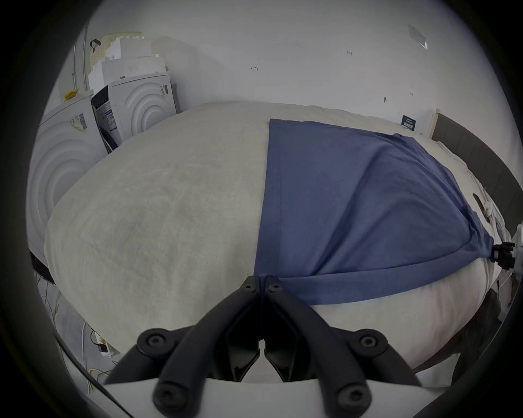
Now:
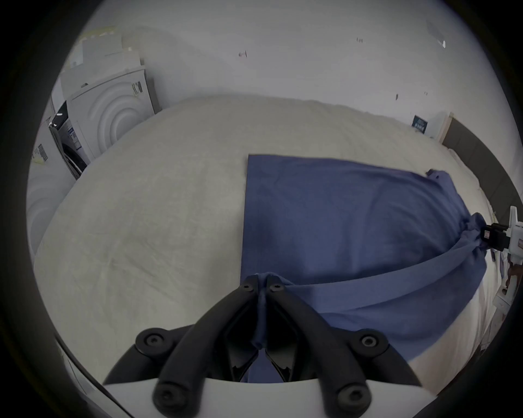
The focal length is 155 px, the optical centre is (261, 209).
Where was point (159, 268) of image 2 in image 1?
[223, 159]
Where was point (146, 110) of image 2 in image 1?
[170, 110]
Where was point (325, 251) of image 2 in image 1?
[322, 154]
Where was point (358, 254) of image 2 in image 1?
[343, 157]
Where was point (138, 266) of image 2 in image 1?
[205, 161]
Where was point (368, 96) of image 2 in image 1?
[360, 101]
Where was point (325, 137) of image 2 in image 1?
[320, 121]
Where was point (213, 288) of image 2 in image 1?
[261, 162]
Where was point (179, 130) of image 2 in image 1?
[214, 117]
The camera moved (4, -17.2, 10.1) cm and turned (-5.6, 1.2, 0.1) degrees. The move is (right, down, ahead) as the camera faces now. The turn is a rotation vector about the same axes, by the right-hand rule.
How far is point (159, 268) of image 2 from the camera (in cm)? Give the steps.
Same point in image 1: (223, 159)
Lens distortion: too large to triangulate
Estimated depth ≈ 13.7 cm
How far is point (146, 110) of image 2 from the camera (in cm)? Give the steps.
Same point in image 1: (170, 110)
Lens distortion: too large to triangulate
Estimated depth ≈ 63.8 cm
